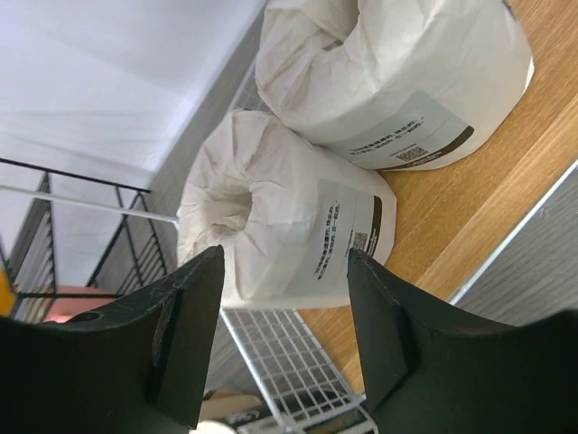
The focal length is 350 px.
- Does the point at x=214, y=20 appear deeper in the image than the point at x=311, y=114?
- Yes.
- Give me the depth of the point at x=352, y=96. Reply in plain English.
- It's about 14.3 cm away.
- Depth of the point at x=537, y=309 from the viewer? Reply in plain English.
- 19.0 cm, roughly.
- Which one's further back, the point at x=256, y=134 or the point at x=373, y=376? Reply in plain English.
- The point at x=256, y=134 is more distant.
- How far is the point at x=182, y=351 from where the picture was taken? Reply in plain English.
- 9.6 cm.
